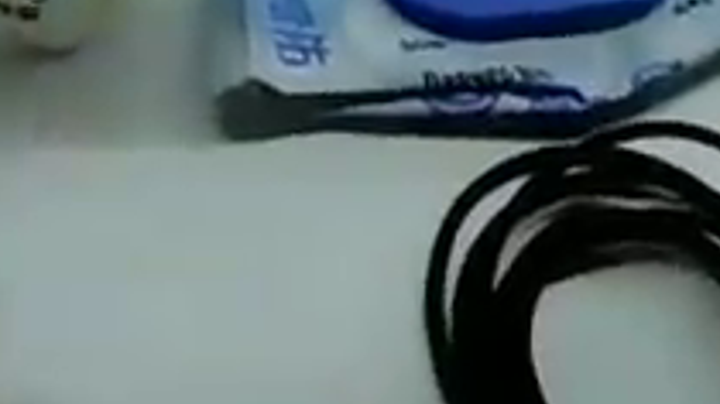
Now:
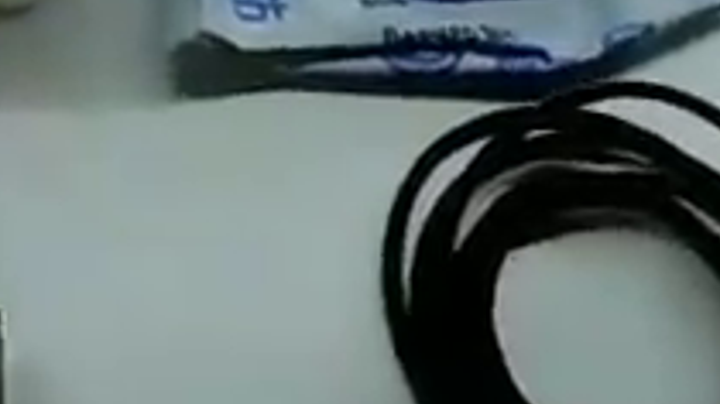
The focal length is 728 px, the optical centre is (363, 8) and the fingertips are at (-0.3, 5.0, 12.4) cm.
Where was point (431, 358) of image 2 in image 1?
[472, 390]
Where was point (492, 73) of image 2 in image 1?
[527, 113]
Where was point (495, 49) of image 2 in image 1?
[530, 90]
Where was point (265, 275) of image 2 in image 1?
[310, 311]
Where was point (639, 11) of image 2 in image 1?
[666, 50]
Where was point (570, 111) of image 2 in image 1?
[605, 149]
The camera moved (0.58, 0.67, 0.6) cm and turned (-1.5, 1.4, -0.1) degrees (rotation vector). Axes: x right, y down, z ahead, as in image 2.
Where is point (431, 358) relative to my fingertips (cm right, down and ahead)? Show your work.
Match in image 1: (472, 390)
Lens distortion: too large to triangulate
Estimated depth ≈ 13.7 cm
Right of the camera ≈ 1.4 cm
Down from the camera ≈ 7.2 cm
Offset = (right, down, depth) - fingertips = (1.4, 7.2, 13.7) - (-0.3, 5.0, 12.4) = (1.7, 2.2, 1.3) cm
Would closing now pinch that exact spot? no
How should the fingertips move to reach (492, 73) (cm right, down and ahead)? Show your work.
Match in image 1: (527, 113)
Lens distortion: too large to triangulate
Estimated depth ≈ 19.6 cm
Right of the camera = (x - centre x) · depth / focal length = (492 - 363) · 19.6 / 728 = 3.5 cm
Down from the camera = (y - centre y) · depth / focal length = (73 - 8) · 19.6 / 728 = 1.8 cm
Offset = (right, down, depth) - fingertips = (3.5, 1.8, 19.6) - (-0.3, 5.0, 12.4) = (3.8, -3.2, 7.2) cm
Would closing now pinch that exact spot? no
